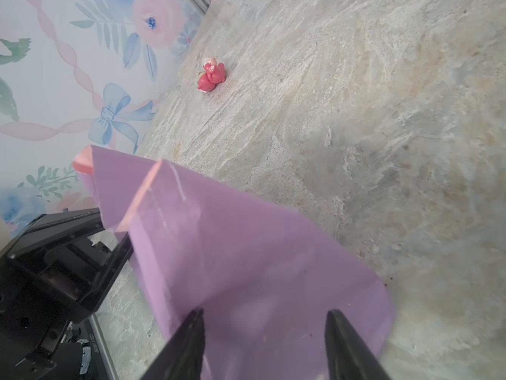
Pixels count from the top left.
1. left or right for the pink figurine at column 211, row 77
left
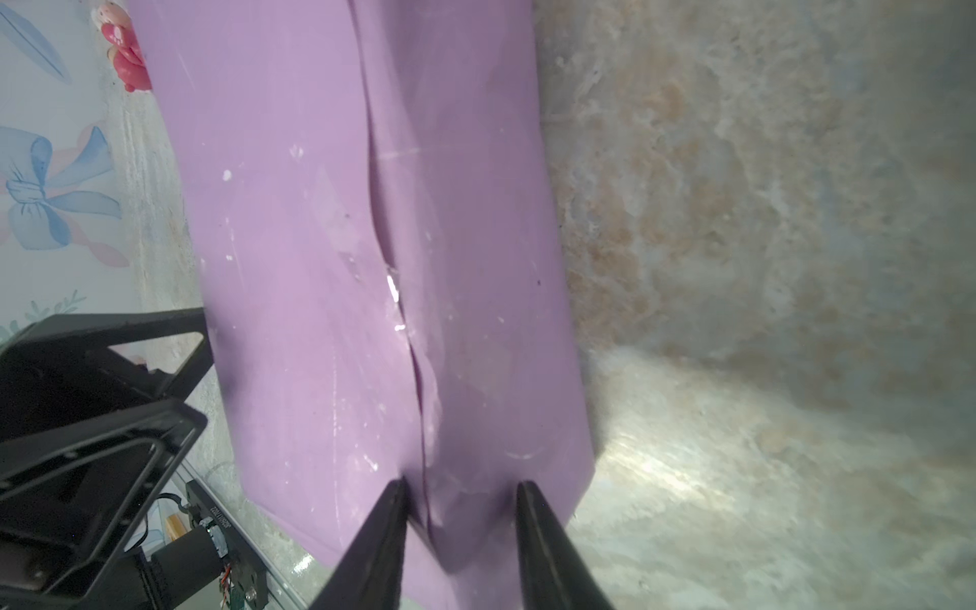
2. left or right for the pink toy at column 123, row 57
left
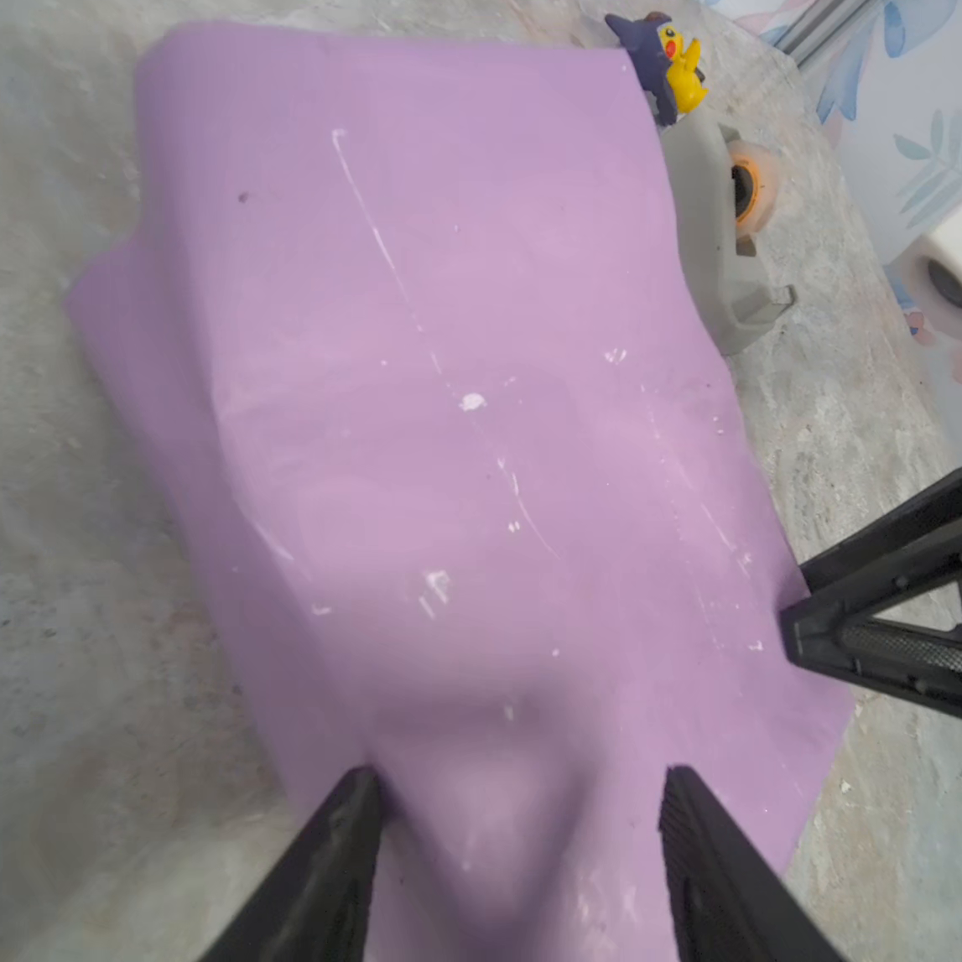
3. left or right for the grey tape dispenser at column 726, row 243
right
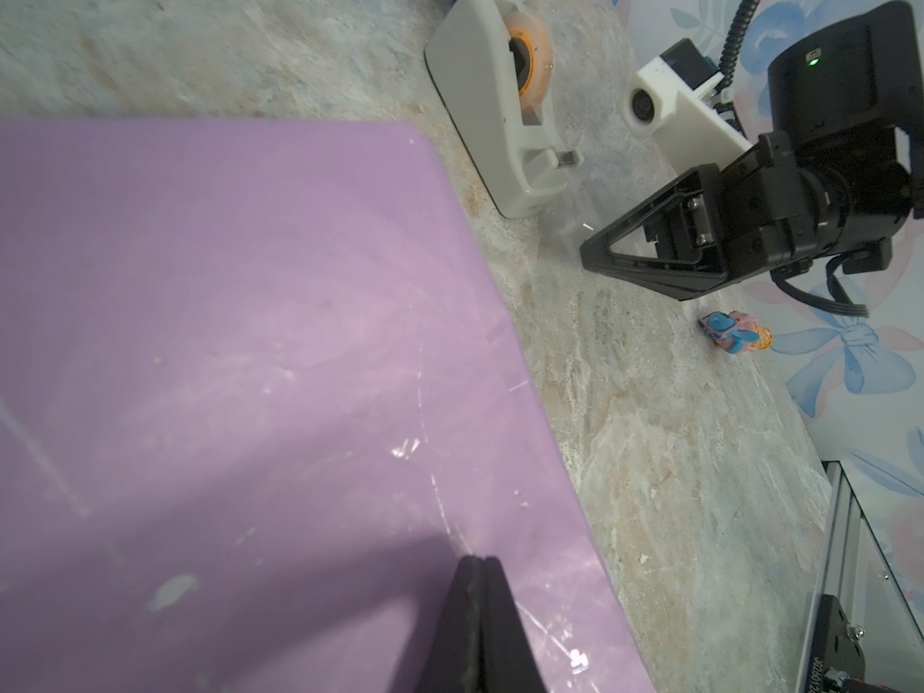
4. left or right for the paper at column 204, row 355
left
